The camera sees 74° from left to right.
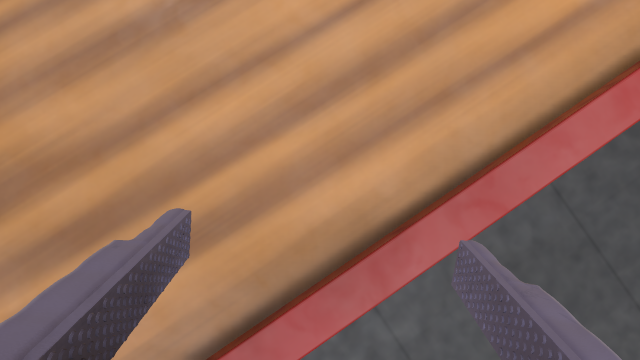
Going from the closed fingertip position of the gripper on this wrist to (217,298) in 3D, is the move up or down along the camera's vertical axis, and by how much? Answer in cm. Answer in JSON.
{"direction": "down", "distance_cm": 5.0}

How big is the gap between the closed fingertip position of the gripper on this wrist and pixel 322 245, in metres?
0.099

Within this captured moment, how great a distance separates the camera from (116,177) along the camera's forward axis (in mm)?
303

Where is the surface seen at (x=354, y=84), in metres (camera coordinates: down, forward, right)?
(-0.071, 0.315, 0.026)

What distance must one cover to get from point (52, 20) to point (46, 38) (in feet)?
0.046

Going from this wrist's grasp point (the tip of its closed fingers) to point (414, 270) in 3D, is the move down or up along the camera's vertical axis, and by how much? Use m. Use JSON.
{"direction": "down", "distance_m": 0.026}

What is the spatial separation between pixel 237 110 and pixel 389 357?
99.9 centimetres

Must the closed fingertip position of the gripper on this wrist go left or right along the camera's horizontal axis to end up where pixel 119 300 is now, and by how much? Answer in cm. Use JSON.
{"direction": "left", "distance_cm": 6.3}

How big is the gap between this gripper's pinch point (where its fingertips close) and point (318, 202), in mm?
102

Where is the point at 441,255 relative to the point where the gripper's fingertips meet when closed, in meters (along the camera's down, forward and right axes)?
(0.016, 0.071, 0.077)

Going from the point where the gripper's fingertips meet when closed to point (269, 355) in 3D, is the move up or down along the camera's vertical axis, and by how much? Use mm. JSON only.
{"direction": "down", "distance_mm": 77}

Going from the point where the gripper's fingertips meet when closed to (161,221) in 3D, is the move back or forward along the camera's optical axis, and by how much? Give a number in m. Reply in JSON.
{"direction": "back", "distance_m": 0.025}

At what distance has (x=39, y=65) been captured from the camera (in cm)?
30.8

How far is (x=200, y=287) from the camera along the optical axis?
298mm

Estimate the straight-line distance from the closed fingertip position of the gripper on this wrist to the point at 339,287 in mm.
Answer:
76

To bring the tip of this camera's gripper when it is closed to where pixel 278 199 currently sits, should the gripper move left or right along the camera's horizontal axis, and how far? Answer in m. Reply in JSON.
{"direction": "left", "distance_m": 0.032}

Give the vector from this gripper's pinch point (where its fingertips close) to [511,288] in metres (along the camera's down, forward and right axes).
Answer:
(0.007, -0.050, 0.068)

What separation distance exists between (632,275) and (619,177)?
0.893 ft

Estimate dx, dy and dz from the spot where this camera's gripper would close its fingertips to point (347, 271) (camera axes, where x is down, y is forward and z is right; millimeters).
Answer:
(26, 68, 16)

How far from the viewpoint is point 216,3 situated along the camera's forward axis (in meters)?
0.317
